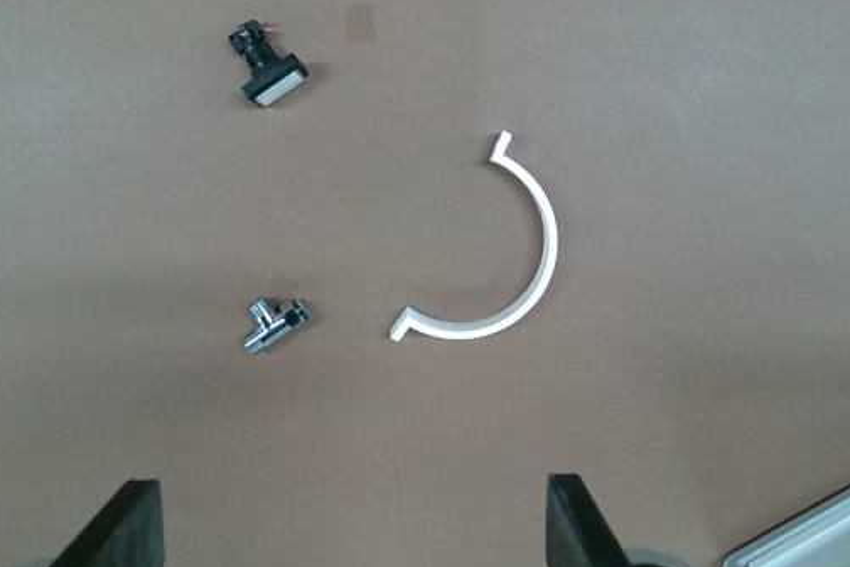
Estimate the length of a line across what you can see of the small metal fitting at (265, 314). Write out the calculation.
Actual span ≈ 3.5 cm
Edges: (257, 301), (280, 336)
Span in pixels = √((280 - 257)² + (336 - 301)²) = 42 px
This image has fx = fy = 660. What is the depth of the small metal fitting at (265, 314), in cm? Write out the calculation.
Distance = focal length × actual span / span in pixels = 660 × 3.5 / 42 = 55.0 cm
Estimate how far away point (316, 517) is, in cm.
58.6
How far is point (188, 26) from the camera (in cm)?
53.5
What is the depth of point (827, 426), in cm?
56.1
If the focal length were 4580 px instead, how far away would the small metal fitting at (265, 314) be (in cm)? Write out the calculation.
Distance = focal length × actual span / span in pixels = 4580 × 3.5 / 42 = 381.7 cm
